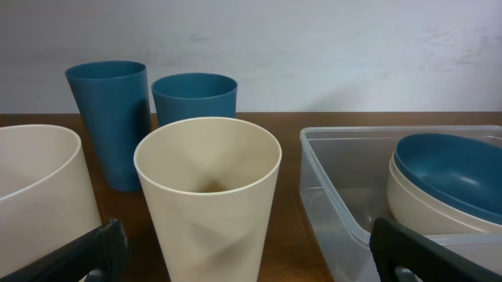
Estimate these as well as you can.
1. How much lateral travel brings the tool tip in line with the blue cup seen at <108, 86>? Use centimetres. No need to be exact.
Left 16cm
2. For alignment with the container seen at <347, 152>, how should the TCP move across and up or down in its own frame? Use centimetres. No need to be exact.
Right 13cm and down 10cm
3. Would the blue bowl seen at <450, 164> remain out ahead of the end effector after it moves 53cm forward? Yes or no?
No
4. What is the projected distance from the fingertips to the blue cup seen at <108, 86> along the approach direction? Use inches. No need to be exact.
8in
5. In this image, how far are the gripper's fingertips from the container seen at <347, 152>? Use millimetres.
297mm
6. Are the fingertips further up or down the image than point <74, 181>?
Down
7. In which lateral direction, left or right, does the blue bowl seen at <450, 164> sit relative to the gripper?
Right
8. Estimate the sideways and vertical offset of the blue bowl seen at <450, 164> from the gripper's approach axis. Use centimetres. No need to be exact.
Right 28cm and down 11cm
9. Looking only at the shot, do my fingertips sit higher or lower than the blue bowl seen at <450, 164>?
Lower
